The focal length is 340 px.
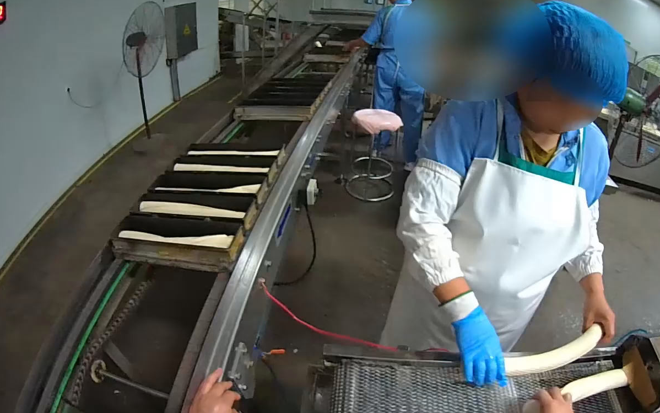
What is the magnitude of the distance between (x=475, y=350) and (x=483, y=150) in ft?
1.204

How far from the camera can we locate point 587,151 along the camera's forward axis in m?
0.546

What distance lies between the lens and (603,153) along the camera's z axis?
0.547 m

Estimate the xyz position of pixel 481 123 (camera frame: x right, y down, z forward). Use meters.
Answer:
(0.268, -0.156, 0.560)

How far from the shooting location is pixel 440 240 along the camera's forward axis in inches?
23.63

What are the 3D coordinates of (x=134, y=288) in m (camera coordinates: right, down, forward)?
(-0.611, 0.229, 0.894)

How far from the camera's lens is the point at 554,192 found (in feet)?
1.776

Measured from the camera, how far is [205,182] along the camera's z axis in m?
0.942

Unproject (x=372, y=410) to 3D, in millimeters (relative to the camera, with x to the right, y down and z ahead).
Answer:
(65, 362, 524)

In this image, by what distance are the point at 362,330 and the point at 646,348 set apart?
1417 mm

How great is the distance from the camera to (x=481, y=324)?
21.93 inches

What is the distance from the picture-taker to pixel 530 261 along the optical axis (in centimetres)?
58.3

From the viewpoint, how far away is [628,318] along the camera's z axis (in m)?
1.523

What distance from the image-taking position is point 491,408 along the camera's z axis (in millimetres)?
505
